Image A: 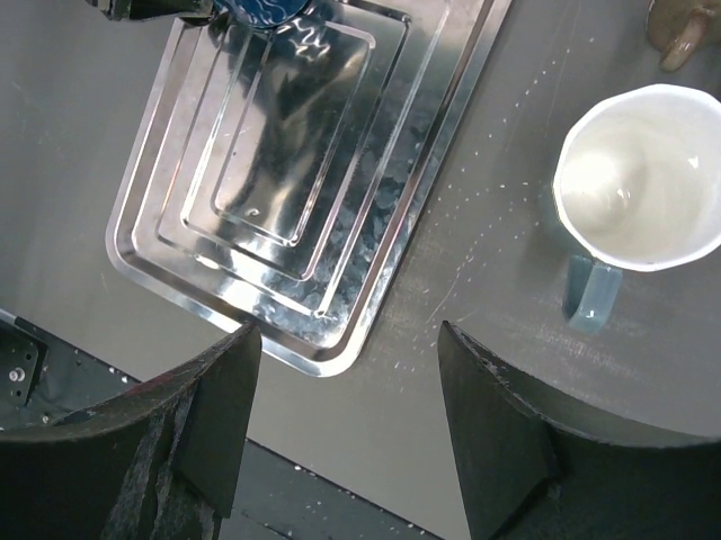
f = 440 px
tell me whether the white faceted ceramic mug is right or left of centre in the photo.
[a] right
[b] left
a

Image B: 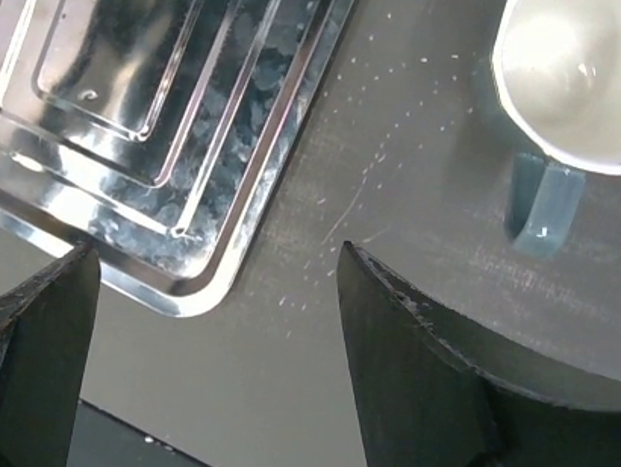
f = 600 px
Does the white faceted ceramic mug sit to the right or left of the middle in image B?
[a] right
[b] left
a

